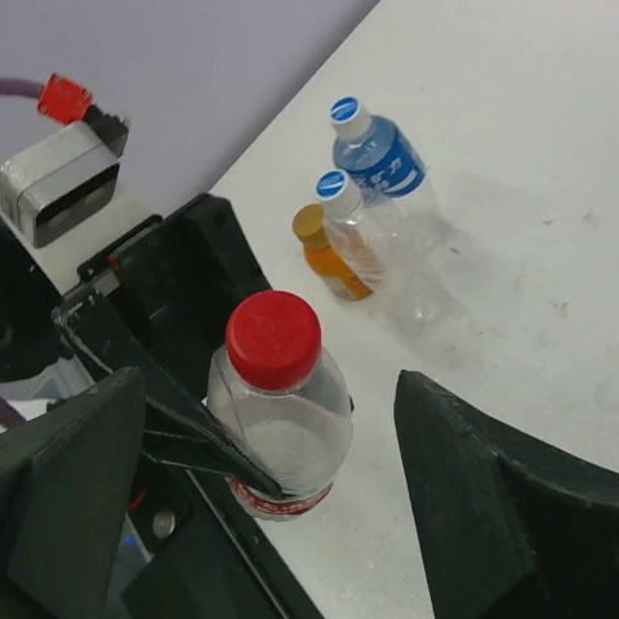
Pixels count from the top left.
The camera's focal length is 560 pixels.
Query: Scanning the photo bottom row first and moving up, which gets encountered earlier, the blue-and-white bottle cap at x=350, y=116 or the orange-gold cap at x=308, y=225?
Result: The orange-gold cap.
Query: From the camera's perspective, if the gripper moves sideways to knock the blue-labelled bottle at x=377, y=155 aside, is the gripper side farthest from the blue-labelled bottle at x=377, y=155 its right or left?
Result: Left.
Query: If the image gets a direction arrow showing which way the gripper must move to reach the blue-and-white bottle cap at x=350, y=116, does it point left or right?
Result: Right.
